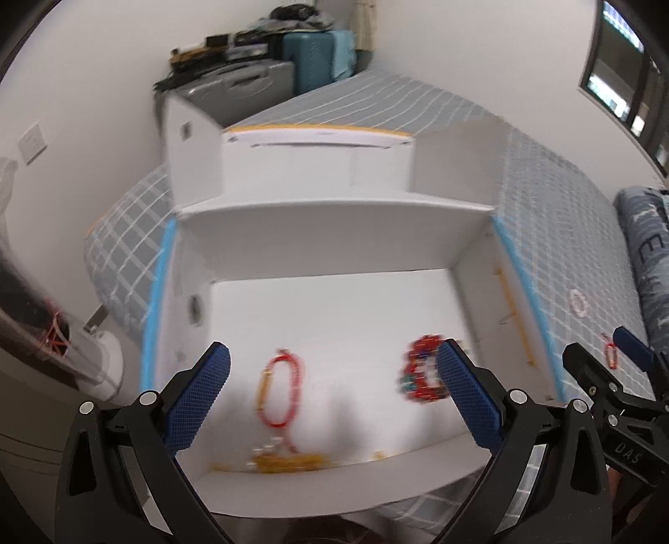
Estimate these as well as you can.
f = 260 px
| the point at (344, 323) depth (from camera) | 29 centimeters |
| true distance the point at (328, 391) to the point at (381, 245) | 17 centimeters |
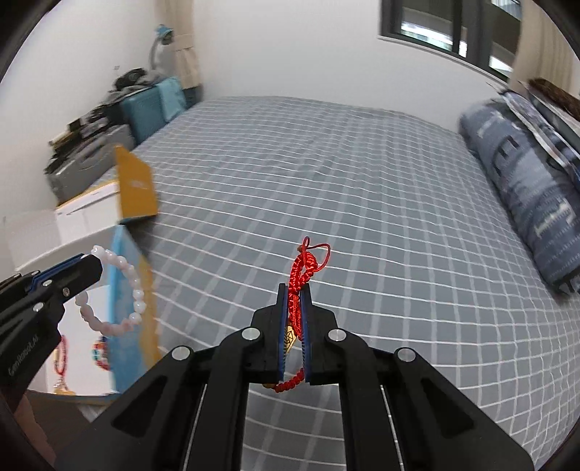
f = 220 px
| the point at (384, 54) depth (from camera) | 69 centimeters |
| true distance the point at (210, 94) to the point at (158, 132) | 43 centimeters |
